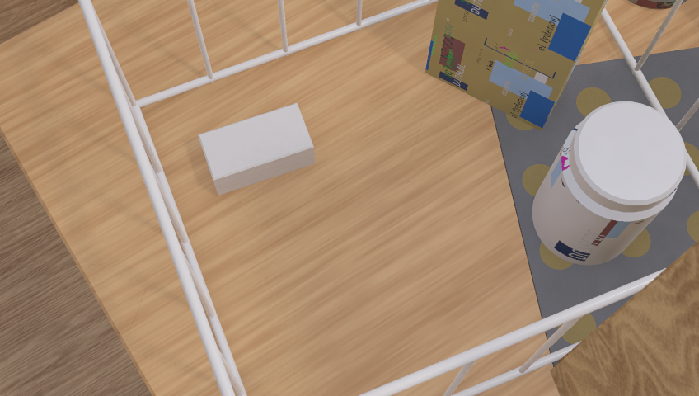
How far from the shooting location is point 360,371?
0.575 metres

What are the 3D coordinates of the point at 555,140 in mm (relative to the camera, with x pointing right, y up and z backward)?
(132, 37, -624)

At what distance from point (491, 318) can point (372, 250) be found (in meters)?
0.083

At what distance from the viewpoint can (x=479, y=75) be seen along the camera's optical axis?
605 mm

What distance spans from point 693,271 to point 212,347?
196 millimetres

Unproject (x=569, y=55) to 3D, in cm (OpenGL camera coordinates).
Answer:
(12.1, 7.8, -53.4)

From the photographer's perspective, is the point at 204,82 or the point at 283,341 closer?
the point at 283,341

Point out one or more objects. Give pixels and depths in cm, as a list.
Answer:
- jar (608,182): 49.7 cm

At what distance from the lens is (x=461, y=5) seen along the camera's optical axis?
1.794 feet

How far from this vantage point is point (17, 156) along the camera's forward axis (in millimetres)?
619

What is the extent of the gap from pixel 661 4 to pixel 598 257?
191 millimetres

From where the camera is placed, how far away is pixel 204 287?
0.583 meters

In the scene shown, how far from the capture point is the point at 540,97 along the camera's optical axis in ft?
1.933

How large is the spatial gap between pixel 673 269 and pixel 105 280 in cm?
35.4

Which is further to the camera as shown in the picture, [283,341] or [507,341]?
[283,341]

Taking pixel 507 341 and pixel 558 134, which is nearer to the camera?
pixel 507 341

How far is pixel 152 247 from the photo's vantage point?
0.599m

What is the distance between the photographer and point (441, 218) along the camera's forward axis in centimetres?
60.8
